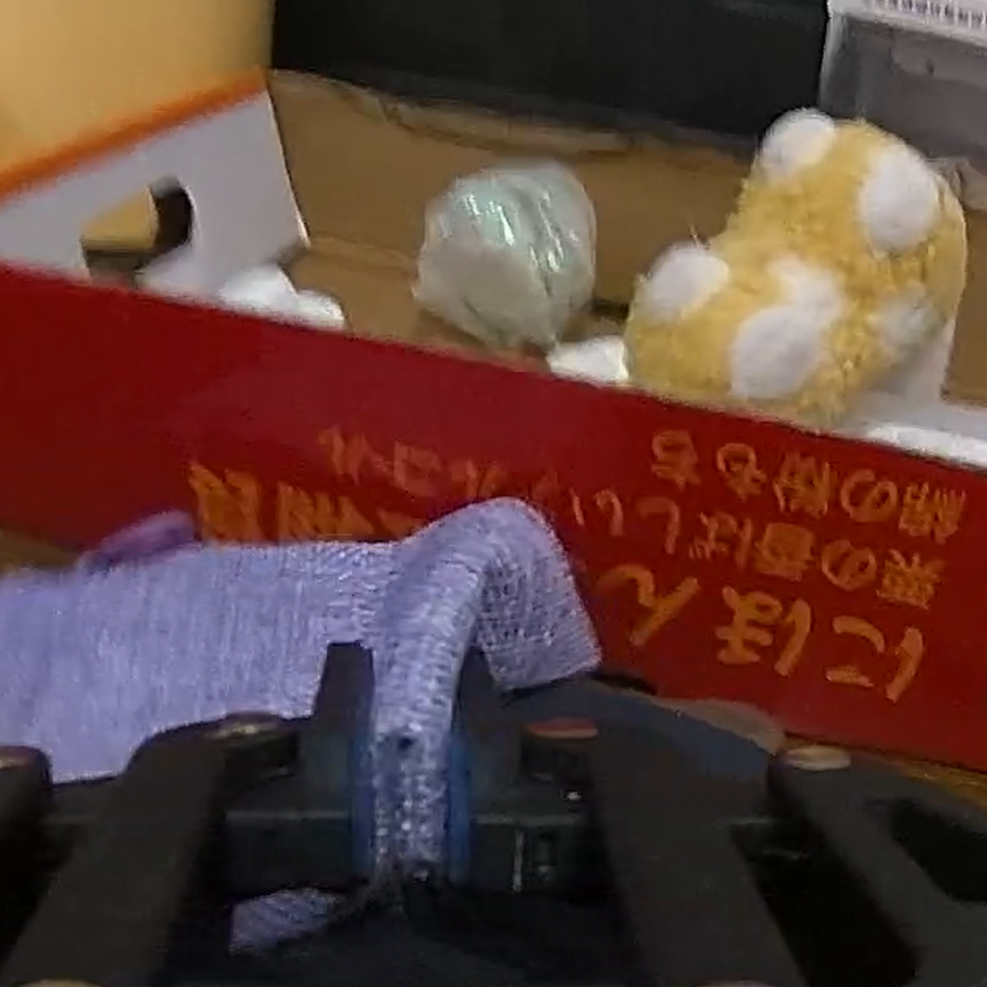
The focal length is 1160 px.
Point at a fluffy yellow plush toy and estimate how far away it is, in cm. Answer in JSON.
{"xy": [830, 277], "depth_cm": 25.2}
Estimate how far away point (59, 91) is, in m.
0.422
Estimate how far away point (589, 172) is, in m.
0.410
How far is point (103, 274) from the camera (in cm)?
33.1
